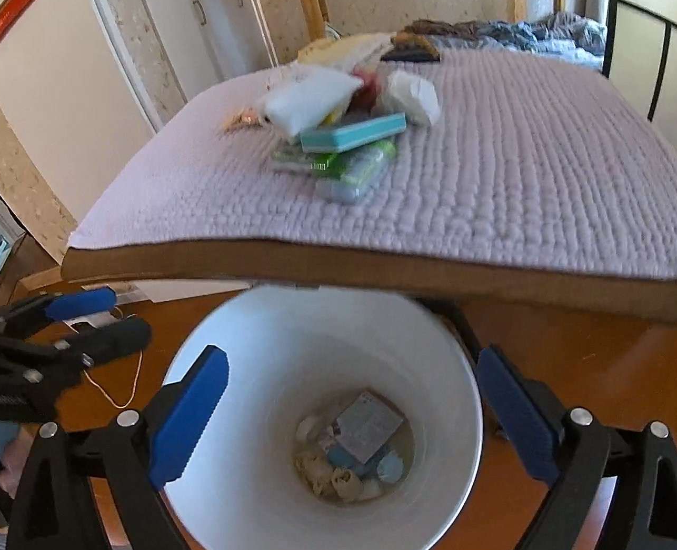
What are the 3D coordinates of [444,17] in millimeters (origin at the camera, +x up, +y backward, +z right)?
(2145, -1976, 848)

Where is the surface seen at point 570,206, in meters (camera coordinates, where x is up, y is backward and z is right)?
(0.051, -0.195, 0.173)

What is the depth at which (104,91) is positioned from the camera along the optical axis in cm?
65.3

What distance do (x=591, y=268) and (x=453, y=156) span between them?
146 millimetres

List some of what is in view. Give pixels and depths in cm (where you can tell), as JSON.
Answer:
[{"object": "teal box", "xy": [356, 133], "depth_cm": 23.5}, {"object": "small printed box", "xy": [369, 426]}, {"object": "white pouch", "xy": [308, 102], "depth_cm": 24.3}, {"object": "crumpled white wad", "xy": [414, 97], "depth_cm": 25.6}, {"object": "green packets", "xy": [356, 165], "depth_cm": 24.2}]

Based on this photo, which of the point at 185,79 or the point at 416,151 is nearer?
the point at 416,151

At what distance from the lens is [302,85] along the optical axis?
0.242 m

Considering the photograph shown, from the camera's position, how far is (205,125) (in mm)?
422

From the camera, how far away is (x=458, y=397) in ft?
0.846

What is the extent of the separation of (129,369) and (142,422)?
151.4 cm

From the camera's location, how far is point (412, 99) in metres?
0.258

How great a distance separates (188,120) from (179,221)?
0.285 meters

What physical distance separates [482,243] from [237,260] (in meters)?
0.180

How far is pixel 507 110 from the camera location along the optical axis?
27.9 centimetres

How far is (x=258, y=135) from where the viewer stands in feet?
1.161

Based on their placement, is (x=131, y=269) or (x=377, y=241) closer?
(x=377, y=241)

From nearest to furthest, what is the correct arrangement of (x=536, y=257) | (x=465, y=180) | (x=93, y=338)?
1. (x=93, y=338)
2. (x=536, y=257)
3. (x=465, y=180)

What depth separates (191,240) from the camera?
10.75 inches
